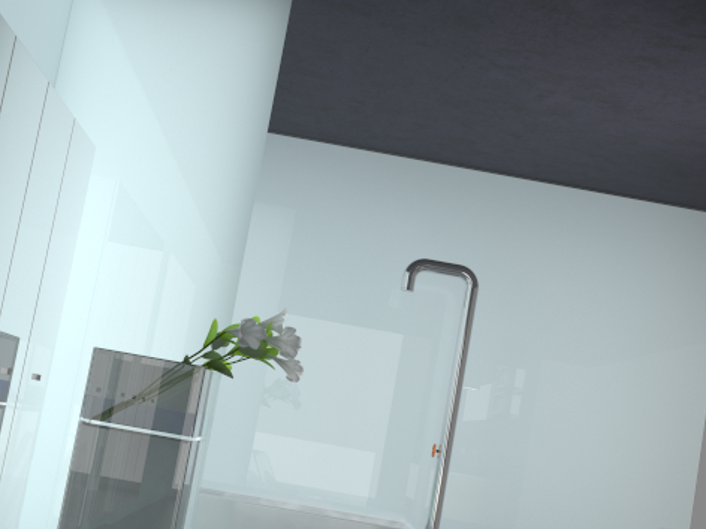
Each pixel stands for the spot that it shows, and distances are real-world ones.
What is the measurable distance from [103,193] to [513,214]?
491 centimetres

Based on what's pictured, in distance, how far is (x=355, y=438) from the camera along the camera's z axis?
447 inches

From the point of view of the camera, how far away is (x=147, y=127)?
7.73 meters

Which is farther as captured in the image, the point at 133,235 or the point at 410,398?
the point at 410,398

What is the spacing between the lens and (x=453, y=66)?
28.8ft

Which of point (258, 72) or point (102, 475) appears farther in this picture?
point (258, 72)

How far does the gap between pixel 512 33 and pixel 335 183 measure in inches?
155

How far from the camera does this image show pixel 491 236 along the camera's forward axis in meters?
11.6

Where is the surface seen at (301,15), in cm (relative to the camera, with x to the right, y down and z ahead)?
(-32, -155, 828)

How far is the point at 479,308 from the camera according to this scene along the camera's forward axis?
11543 mm

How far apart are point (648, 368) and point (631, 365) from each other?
0.48 feet

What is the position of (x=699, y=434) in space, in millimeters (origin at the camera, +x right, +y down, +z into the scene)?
(3006, 1474, 11483)

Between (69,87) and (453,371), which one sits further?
(453,371)

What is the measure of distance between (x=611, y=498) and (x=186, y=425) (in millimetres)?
5693

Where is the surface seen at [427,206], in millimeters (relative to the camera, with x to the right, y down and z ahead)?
(650, -505, 11643)

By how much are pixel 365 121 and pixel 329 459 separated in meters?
2.90

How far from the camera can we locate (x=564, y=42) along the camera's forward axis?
790 cm

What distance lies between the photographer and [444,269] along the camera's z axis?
10810mm

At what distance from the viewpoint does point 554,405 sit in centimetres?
1147

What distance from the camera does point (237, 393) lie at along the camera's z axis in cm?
1137

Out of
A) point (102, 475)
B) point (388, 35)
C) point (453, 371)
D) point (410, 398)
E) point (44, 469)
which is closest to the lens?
point (102, 475)

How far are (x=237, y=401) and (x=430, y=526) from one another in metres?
2.02

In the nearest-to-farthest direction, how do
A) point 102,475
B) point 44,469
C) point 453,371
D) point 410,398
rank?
point 102,475 < point 44,469 < point 453,371 < point 410,398
